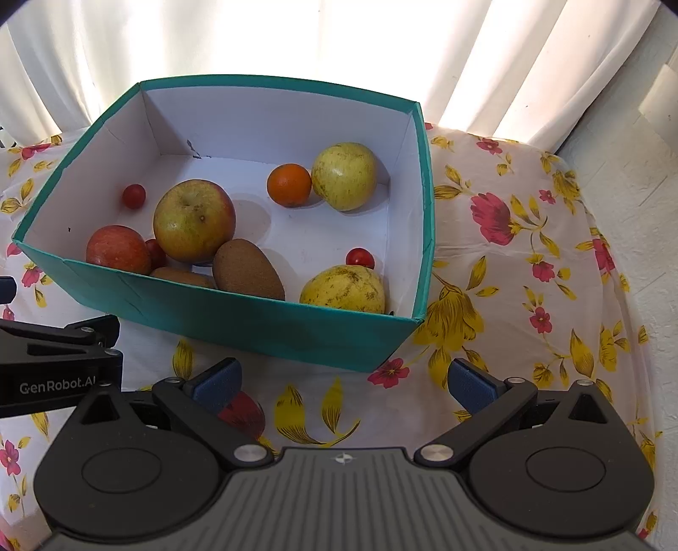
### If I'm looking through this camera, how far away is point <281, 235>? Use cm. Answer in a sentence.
Seen from the camera, point <281, 235> lies at a depth of 28 centimeters.

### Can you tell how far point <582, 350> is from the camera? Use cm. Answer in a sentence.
Point <582, 350> sits 27 centimeters from the camera.

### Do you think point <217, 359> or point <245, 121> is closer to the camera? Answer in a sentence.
Depth-wise, of point <217, 359> and point <245, 121>, the nearer is point <217, 359>.

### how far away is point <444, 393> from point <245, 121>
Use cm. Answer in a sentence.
The distance of point <245, 121> from point <444, 393> is about 31 centimeters.

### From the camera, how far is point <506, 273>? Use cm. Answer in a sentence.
The photo places point <506, 273> at a depth of 30 centimeters.

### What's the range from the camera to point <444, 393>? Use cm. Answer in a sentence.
The depth of point <444, 393> is 23 centimeters.

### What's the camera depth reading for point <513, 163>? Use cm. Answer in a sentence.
The distance between the camera and point <513, 163> comes out to 39 centimeters.

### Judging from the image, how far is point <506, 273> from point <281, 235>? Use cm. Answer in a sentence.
The actual distance between point <506, 273> and point <281, 235> is close to 23 centimeters.

